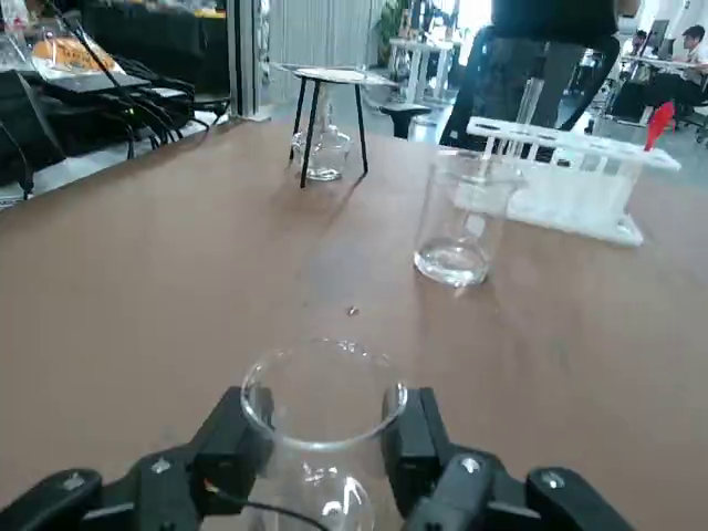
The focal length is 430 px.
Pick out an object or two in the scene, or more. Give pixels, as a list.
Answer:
- beaker [322,426]

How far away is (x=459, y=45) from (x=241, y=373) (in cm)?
510.4

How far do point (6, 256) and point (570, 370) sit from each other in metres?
0.442

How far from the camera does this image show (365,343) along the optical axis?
11.70 inches

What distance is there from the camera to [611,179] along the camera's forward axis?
474 millimetres

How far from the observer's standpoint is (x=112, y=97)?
0.608 meters

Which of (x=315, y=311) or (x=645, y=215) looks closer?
(x=315, y=311)

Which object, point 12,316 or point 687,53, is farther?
point 687,53

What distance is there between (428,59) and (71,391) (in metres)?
5.145

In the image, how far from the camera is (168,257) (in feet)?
1.208

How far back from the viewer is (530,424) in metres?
0.251

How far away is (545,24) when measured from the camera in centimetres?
135.9

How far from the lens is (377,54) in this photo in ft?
15.993

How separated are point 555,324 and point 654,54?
5.975 m

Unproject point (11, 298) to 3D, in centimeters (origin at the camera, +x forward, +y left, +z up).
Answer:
(30.0, 24.5, -2.0)

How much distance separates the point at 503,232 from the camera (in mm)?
482

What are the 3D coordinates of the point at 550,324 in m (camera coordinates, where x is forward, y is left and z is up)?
(0.339, -0.153, -0.043)

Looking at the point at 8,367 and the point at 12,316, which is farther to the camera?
the point at 12,316
